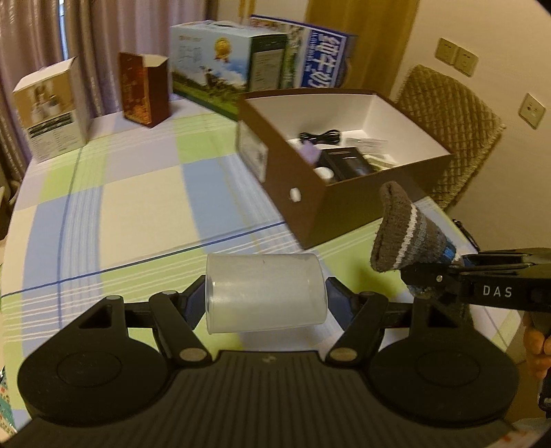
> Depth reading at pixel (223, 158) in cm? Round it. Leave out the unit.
46
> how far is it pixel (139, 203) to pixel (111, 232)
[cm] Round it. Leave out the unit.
7
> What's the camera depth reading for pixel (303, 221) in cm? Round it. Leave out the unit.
33
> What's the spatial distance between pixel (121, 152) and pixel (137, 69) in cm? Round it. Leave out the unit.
17
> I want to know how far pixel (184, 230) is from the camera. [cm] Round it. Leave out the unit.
35
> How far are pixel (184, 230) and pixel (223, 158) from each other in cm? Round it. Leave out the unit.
17
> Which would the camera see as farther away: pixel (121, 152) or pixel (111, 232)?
pixel (121, 152)
